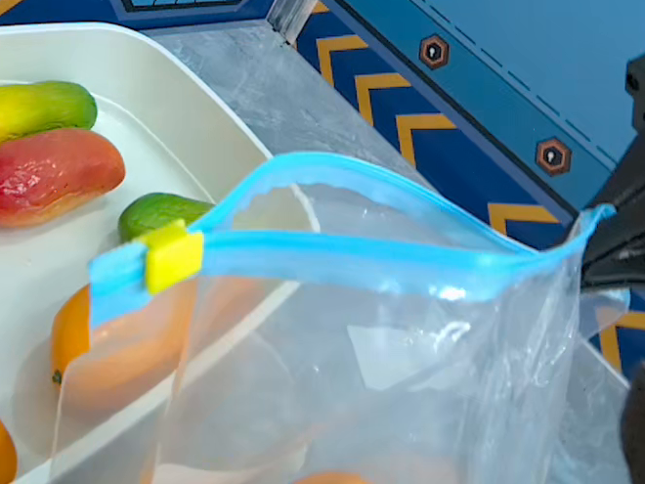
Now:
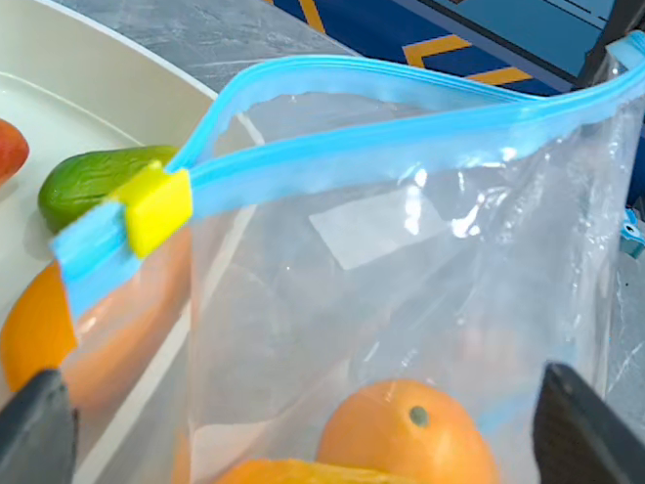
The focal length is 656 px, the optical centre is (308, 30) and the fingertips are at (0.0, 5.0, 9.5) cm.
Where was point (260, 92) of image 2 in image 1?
[282, 176]
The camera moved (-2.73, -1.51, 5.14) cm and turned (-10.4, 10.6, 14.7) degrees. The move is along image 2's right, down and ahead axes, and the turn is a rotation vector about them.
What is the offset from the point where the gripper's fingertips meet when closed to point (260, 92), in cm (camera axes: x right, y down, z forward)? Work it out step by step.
Match in image 1: (282, 176)
Lens distortion: small
Corrected for the turn = (282, 176) rotated by (10.4, -10.6, -14.7) degrees = (184, 75)
Disparity in x = 184 - 260 = -76 px
Pixels from centre = 184 - 308 = -124 px
Depth = (focal length * move right - pixels from centre * move ahead) / disparity = (656 * (-2.73) - (-124) * 5.14) / (-76) = (-1790.88 - (-637.36)) / (-76) = -1153.52 / (-76) = 15.2 cm
Right of the camera = (x - centre x) * depth / focal length = (260 - 308) * 15.2 / 656 = -1.1 cm
Down from the camera = (y - centre y) * depth / focal length = (92 - 30) * 15.2 / 656 = 1.4 cm
From the fingertips = (right, down, depth) - fingertips = (-1.1, 1.4, 15.2) - (0.0, 5.0, 9.5) = (-1.1, -3.6, 5.7) cm
Would the fingertips close on that exact spot? no
